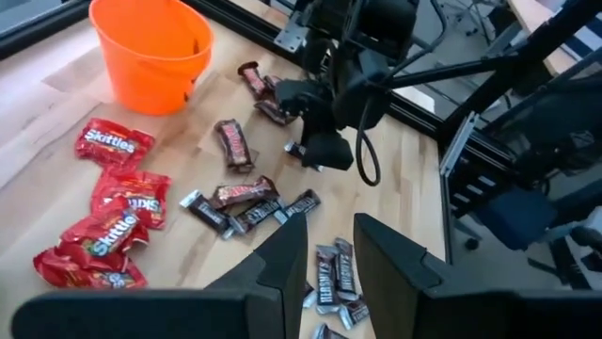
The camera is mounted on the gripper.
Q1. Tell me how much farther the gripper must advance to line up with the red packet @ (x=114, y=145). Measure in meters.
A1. 0.277 m.

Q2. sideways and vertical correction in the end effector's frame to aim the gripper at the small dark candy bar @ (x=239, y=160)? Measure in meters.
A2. You'd move 0.105 m to the left and 0.080 m down.

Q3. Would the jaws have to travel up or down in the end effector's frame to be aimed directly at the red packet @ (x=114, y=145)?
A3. In the gripper's frame, pointing straight at the red packet @ (x=114, y=145) requires the gripper to move down.

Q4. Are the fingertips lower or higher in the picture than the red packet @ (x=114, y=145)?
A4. The fingertips are lower in the picture.

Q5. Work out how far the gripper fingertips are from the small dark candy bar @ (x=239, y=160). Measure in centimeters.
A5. Looks like 35.2 cm.

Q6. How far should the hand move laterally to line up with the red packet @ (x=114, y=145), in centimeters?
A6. Maybe 25.3 cm to the left.

